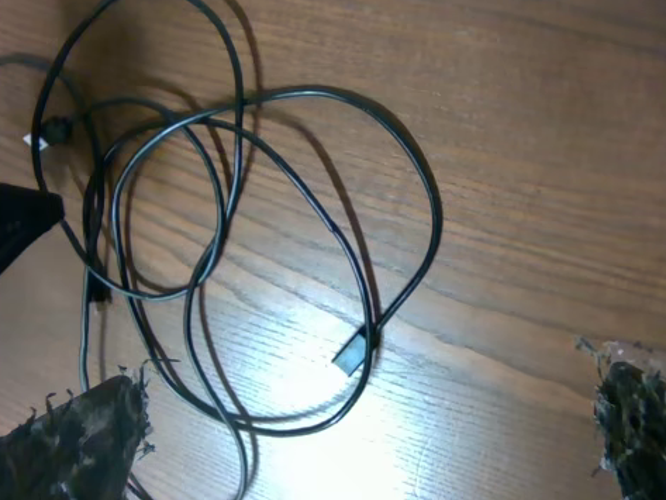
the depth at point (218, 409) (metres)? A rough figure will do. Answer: It's roughly 0.31 m from the lens.
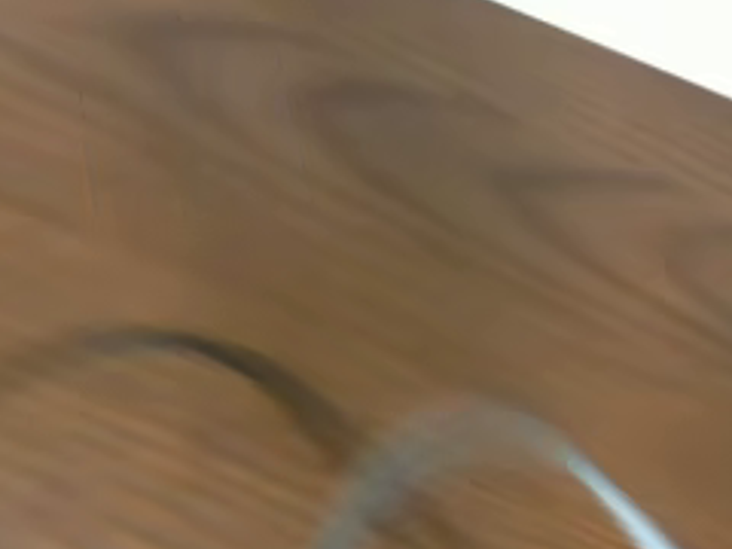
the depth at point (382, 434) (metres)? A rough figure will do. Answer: It's roughly 0.46 m from the lens.
